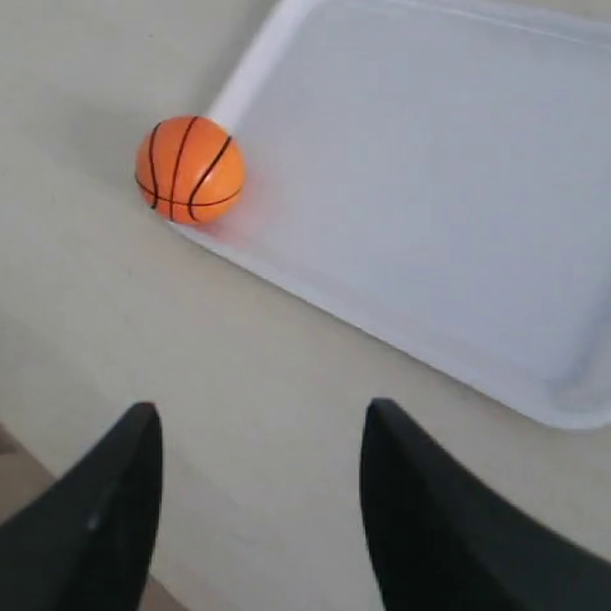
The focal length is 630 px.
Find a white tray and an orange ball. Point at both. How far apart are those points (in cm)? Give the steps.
White tray: pixel (470, 191), depth: about 32.6 cm
Orange ball: pixel (190, 169), depth: about 31.8 cm
Difference in the image plane: about 14.4 cm
Depth difference = 32.6 - 31.8 = 0.8 cm
Distance = sqrt(difference in the image plane^2 + depth difference^2) = sqrt(14.4^2 + 0.8^2) = 14.4 cm
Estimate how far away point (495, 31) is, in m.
0.354
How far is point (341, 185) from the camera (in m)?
0.353
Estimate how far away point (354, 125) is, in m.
0.364
